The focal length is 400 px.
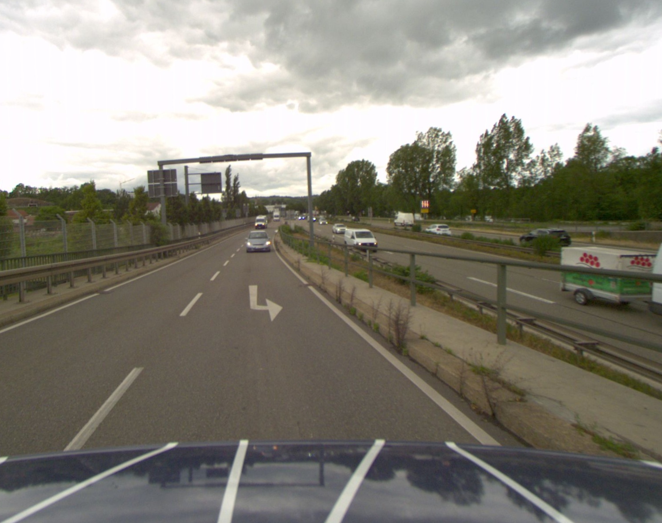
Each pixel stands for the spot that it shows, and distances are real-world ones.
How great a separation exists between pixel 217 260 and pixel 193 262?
1532mm

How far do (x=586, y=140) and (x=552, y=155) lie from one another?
33.6 ft

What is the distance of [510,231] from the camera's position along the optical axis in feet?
191

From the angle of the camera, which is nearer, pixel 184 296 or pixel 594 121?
pixel 184 296

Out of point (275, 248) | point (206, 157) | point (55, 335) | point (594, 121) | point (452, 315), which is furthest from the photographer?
point (594, 121)

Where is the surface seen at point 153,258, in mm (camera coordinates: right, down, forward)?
(-9404, -97, 19528)

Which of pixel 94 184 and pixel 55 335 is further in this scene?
pixel 94 184

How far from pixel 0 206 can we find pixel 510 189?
83.3 metres

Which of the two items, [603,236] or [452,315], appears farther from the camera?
[603,236]

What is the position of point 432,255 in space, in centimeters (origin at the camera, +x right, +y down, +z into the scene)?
(747, -58, 3471)

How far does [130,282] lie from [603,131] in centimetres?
6826

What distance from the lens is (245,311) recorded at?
866cm

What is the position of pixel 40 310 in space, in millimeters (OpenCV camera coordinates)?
(-6460, 1127, 7802)

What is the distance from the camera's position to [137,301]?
31.9ft

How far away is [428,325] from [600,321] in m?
11.5

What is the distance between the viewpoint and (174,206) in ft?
105

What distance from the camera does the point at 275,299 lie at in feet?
33.5

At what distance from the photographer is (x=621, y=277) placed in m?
16.2

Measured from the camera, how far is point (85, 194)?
54.5 ft

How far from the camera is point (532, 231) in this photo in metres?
55.1

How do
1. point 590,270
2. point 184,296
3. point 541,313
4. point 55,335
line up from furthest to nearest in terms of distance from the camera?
point 590,270, point 541,313, point 184,296, point 55,335

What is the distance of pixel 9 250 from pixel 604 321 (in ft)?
62.9

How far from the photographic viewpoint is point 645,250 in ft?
50.7
